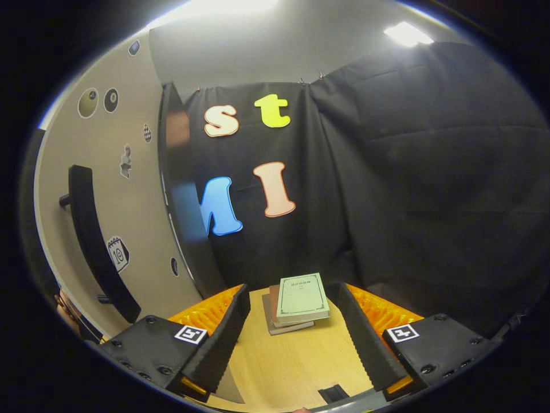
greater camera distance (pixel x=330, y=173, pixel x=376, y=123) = Pixel x=330, y=173.
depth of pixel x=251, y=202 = 32.9 inches.
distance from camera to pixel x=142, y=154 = 9.9 inches.
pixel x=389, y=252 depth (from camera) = 24.7 inches.
